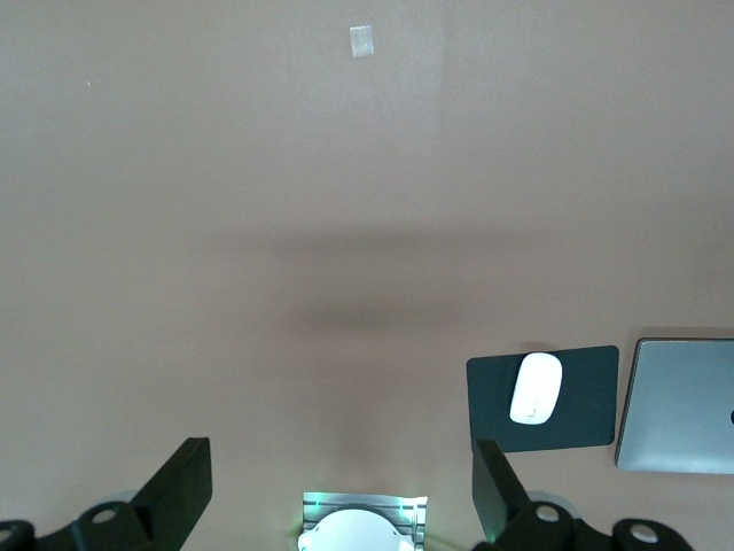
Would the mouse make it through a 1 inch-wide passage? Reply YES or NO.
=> NO
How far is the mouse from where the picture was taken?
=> About 23.7 inches.
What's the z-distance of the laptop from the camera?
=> I'd say 24.0 inches.
